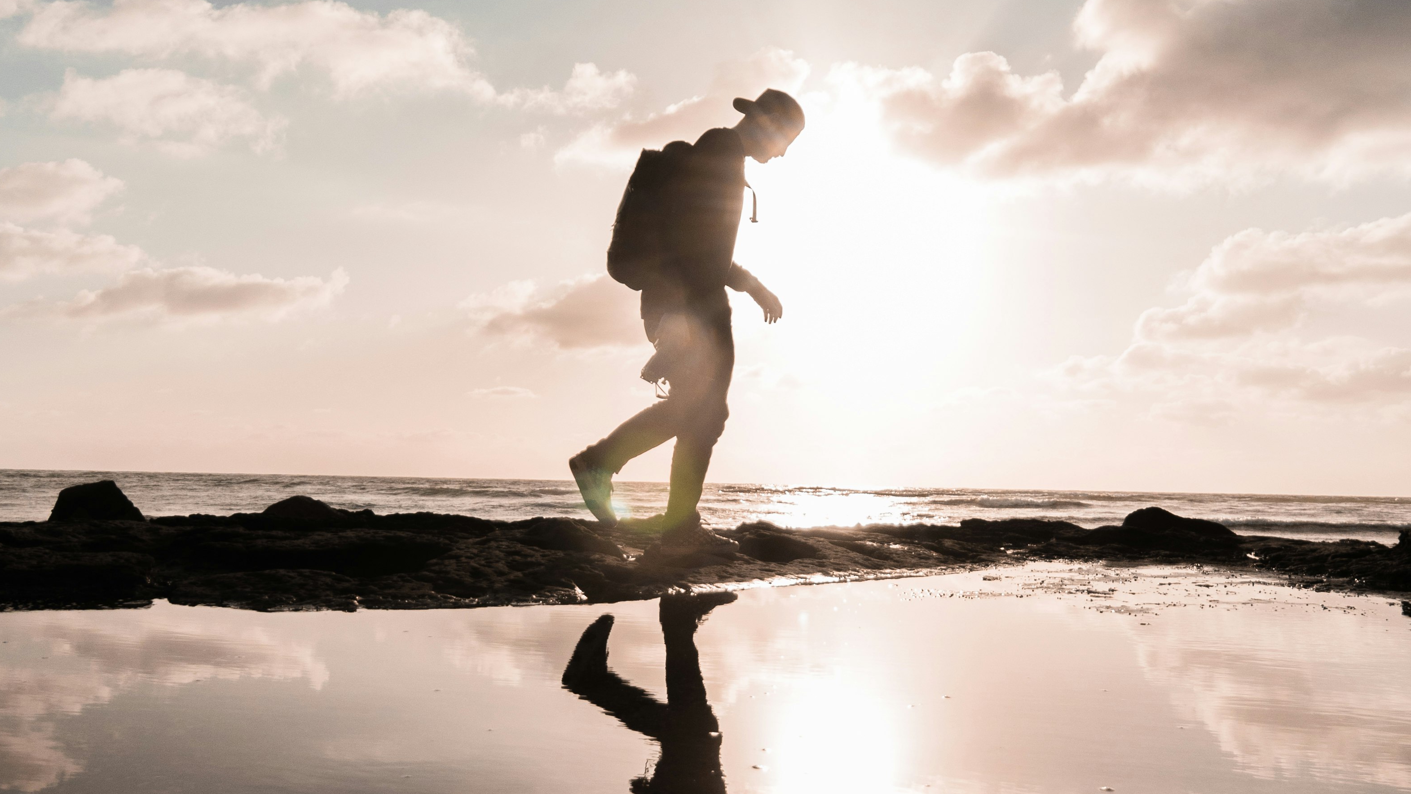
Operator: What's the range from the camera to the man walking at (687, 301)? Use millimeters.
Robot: 4632 millimeters
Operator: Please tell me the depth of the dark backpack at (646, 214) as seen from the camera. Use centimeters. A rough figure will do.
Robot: 458 centimeters
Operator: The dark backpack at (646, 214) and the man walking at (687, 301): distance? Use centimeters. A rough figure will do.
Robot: 33 centimeters
